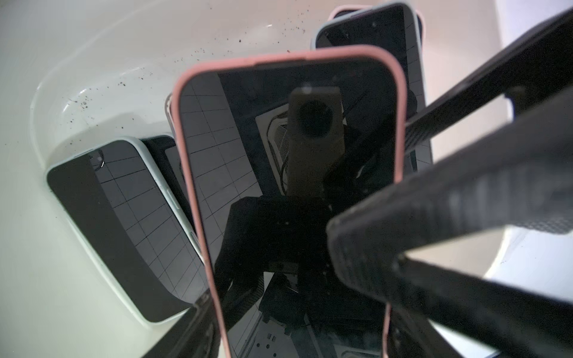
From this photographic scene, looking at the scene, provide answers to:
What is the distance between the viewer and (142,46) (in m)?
0.15

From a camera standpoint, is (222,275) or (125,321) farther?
(125,321)

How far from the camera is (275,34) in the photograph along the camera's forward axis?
0.17 m

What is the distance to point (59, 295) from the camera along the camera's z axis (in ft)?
0.47

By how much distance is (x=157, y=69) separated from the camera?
162mm

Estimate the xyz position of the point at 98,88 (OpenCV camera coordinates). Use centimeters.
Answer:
(-15.5, -6.7, 15.8)

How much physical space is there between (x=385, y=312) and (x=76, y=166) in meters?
0.22

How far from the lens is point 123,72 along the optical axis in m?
0.16

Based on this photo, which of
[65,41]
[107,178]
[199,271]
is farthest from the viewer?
[199,271]

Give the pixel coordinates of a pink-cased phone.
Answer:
(279, 155)

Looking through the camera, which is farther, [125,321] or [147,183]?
[125,321]

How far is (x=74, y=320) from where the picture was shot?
0.15 m

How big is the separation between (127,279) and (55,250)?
0.168 feet

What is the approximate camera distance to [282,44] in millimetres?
173

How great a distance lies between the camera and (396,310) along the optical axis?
76 millimetres

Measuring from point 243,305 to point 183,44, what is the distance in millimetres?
180

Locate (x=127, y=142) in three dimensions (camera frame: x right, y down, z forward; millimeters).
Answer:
(-124, -25, 149)

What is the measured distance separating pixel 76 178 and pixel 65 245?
0.05 meters
